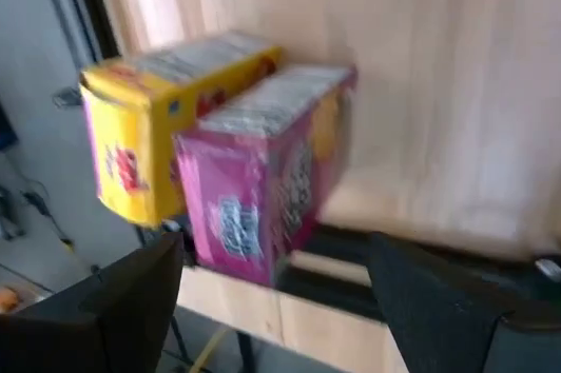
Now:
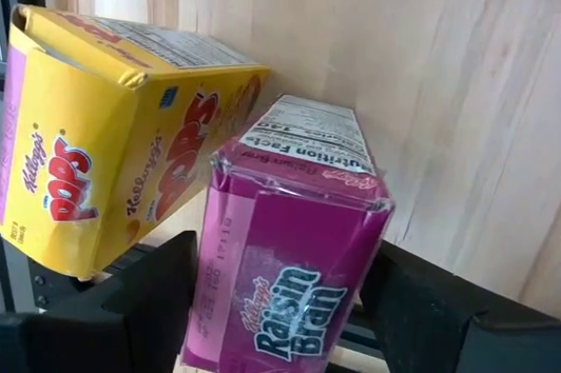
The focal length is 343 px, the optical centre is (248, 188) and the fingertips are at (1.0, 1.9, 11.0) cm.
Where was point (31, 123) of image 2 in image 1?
[101, 140]
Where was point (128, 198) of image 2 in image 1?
[168, 172]
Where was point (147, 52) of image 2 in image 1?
[158, 77]
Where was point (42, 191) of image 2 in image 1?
[117, 177]
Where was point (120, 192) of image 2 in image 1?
[160, 169]
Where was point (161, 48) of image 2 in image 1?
[171, 69]
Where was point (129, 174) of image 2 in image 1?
[163, 158]
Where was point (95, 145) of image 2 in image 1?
[134, 146]
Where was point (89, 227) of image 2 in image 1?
[146, 192]
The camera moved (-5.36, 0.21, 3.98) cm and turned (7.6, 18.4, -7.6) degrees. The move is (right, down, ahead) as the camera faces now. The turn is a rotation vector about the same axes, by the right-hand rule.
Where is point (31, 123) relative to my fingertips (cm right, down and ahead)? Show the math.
Same point in image 1: (101, 140)
Lens distortion: small
With the camera's turn undone = (101, 140) rotated by (-7.6, -18.4, 7.6) degrees = (-45, 149)
Parallax in x = -45 - 31 = -76 px
Pixels from centre = -45 - 248 = -293 px
Depth = (focal length * move right - pixels from centre * move ahead) / parallax = (343 * (-5.36) - (-293) * 3.98) / (-76) = (-1838.48 - (-1166.14)) / (-76) = -672.34 / (-76) = 8.8 cm
Right of the camera = (x - centre x) * depth / focal length = (31 - 248) * 8.8 / 343 = -5.6 cm
Down from the camera = (y - centre y) * depth / focal length = (123 - 188) * 8.8 / 343 = -1.7 cm
From the fingertips = (right, down, depth) - fingertips = (-5.6, -1.7, 8.8) - (1.0, 1.9, 11.0) = (-6.6, -3.6, -2.2) cm
Is that point where the fingertips would close? no
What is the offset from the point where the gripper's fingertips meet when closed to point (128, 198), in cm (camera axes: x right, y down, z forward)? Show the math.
Same point in image 1: (168, 172)
Lens distortion: small
With the camera's turn undone = (168, 172) rotated by (-7.6, -18.4, 7.6) degrees = (38, 199)
Parallax in x = 38 - 128 = -90 px
Pixels from centre = 38 - 248 = -210 px
Depth = (focal length * move right - pixels from centre * move ahead) / parallax = (343 * (-5.36) - (-210) * 3.98) / (-90) = (-1838.48 - (-835.8)) / (-90) = -1002.68 / (-90) = 11.1 cm
Right of the camera = (x - centre x) * depth / focal length = (128 - 248) * 11.1 / 343 = -3.9 cm
Down from the camera = (y - centre y) * depth / focal length = (198 - 188) * 11.1 / 343 = 0.3 cm
From the fingertips = (right, down, depth) - fingertips = (-3.9, 0.3, 11.1) - (1.0, 1.9, 11.0) = (-4.9, -1.6, 0.1) cm
Is that point where the fingertips would close? maybe
